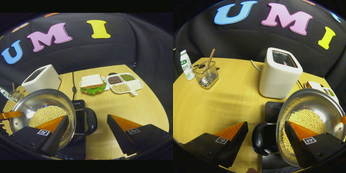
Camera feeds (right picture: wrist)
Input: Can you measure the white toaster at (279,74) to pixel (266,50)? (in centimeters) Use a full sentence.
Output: The white toaster at (279,74) and pixel (266,50) are 44.5 centimeters apart.
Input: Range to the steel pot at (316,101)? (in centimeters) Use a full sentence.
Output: The distance between the lens and the steel pot at (316,101) is 20.4 centimeters.
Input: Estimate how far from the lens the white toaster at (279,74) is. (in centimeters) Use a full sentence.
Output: The white toaster at (279,74) lies at roughly 21.6 centimeters from the camera.
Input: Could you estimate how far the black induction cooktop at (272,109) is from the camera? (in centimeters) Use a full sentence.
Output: The z-distance from the camera to the black induction cooktop at (272,109) is 22.4 centimeters.
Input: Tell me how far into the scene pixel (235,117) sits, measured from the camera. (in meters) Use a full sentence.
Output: The camera is separated from pixel (235,117) by 0.236 meters.
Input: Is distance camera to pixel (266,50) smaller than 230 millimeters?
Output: No
